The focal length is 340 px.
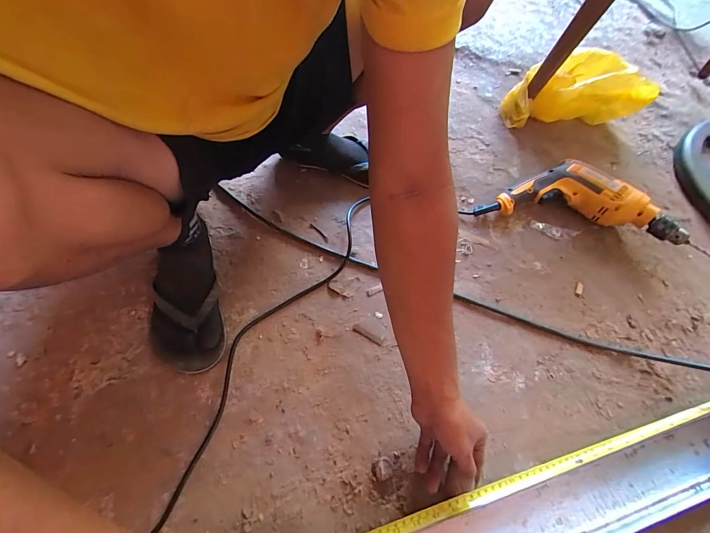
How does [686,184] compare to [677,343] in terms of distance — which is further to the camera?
[686,184]

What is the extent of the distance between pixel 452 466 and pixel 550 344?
250mm

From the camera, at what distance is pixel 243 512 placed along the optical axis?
415 mm

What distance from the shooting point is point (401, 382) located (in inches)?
19.70

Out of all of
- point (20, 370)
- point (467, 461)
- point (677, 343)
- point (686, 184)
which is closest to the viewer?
point (467, 461)

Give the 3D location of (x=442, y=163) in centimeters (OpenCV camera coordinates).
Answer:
(8.3, -9.7, 32.2)

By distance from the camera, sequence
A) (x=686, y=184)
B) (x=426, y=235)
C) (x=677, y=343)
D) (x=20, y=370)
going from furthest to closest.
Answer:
(x=686, y=184) → (x=677, y=343) → (x=20, y=370) → (x=426, y=235)

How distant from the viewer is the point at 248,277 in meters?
0.563

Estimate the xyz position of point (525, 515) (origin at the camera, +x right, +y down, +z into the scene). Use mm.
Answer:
(214, 312, 427)

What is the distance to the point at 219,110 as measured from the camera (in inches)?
12.91

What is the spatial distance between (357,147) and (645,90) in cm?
63.1

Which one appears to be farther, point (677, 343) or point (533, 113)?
point (533, 113)

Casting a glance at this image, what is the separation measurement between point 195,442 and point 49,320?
30.3cm

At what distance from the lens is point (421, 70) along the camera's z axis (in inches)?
10.91

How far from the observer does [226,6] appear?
228 mm

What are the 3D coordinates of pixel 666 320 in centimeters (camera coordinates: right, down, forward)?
(52.2, 9.0, 57.3)

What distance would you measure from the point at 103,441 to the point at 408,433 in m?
0.398

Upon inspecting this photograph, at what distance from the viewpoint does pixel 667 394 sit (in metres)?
0.517

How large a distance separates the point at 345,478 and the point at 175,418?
0.781 feet

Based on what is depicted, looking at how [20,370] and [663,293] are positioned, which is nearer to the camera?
[20,370]

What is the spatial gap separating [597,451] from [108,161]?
62.8 centimetres

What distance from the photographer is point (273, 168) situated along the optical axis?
68.1 cm

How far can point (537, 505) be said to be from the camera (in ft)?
1.417
